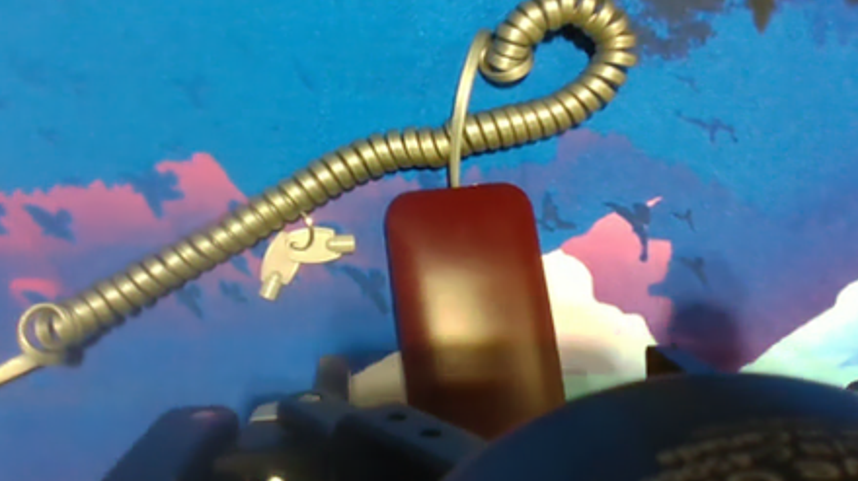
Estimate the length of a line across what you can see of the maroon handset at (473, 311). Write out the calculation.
Real span: about 4.7 cm
Opposite edges: (397, 323), (548, 300)
Span in pixels = sqrt((548 - 397)^2 + (323 - 300)^2) = 153 px
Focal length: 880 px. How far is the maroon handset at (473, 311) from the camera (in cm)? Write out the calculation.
Distance = focal length * real span / span in pixels = 880 * 4.7 / 153 = 27.0 cm
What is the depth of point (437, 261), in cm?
27.6
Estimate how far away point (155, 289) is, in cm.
28.0
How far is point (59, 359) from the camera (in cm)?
26.9
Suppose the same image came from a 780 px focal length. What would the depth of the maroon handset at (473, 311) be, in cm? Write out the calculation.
Distance = focal length * real span / span in pixels = 780 * 4.7 / 153 = 24.0 cm
